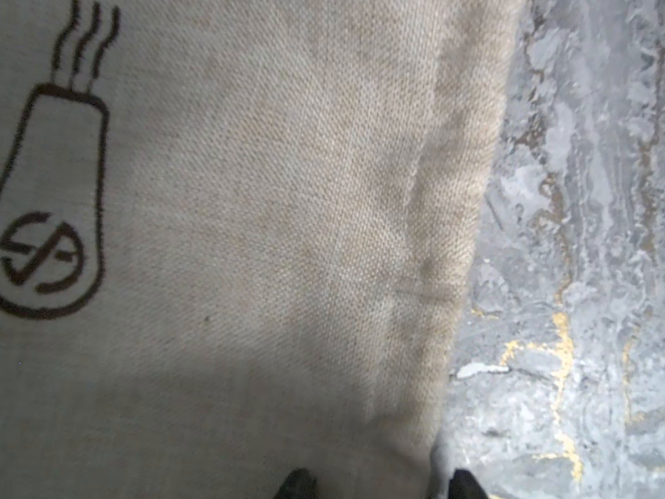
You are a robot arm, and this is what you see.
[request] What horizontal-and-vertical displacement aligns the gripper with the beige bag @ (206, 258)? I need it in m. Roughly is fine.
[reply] left 0.04 meters, then up 0.05 meters
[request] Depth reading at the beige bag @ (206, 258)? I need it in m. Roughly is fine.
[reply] approx. 0.09 meters
